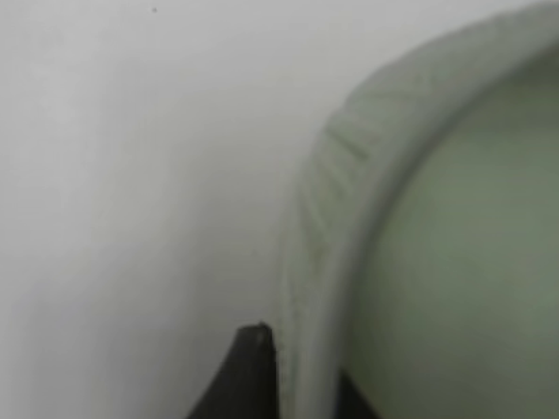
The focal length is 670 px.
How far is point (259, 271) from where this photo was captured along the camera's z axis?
23.2cm

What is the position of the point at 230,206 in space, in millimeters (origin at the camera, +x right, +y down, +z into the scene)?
(-17, -1, 228)

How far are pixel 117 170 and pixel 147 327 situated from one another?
54 mm

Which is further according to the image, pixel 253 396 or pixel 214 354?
pixel 214 354

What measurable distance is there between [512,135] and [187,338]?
0.12 metres

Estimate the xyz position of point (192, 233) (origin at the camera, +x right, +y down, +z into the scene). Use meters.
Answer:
(-0.030, 0.008, 0.227)

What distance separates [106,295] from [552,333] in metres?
0.14

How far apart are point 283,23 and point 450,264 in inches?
3.83

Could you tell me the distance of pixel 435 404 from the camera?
0.631 ft

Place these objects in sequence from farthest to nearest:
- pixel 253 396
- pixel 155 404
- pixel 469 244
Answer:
pixel 155 404 > pixel 469 244 > pixel 253 396

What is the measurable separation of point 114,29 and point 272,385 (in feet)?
0.49

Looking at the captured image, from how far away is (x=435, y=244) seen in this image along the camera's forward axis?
0.614ft

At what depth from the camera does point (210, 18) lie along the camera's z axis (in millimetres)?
219

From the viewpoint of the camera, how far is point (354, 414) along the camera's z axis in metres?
0.09

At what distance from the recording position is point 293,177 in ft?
0.76

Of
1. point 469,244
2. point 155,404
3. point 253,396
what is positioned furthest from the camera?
point 155,404

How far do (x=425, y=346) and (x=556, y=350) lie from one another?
0.126 ft

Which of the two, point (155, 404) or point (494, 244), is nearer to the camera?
point (494, 244)

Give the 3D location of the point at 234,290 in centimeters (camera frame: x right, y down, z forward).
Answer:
(-1.6, 2.8, 23.1)

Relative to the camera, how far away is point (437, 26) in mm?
233

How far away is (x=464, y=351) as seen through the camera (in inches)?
7.52

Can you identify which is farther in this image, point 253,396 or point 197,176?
point 197,176

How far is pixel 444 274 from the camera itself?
188mm
